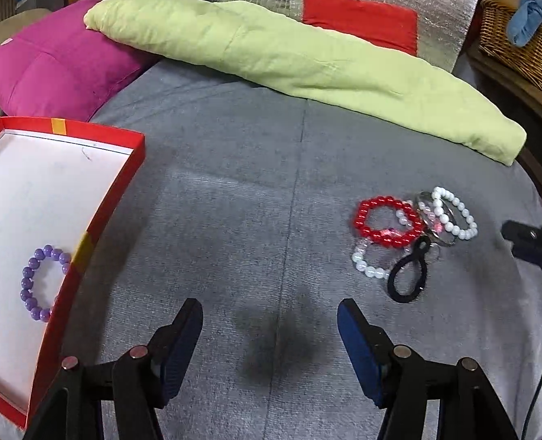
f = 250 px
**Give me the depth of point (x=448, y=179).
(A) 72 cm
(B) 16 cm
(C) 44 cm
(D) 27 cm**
D

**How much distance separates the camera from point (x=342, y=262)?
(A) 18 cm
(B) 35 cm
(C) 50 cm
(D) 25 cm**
A

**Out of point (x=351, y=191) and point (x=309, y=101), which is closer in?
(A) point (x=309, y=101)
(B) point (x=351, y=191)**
B

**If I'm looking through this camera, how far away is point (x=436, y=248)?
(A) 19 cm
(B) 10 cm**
A

